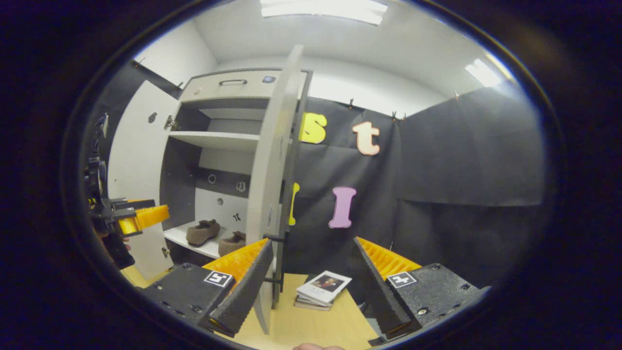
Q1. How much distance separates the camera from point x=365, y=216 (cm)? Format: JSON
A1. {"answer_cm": 93.8}

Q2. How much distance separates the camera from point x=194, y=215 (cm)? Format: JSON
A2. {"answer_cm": 62.6}

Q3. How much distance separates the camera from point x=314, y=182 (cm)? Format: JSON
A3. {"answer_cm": 92.1}

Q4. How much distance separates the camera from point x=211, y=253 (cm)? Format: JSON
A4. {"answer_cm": 38.7}

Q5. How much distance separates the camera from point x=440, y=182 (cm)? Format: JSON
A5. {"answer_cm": 59.8}

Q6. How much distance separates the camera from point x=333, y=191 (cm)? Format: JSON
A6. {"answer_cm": 93.1}

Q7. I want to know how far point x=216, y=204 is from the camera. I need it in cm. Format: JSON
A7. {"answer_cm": 64.4}

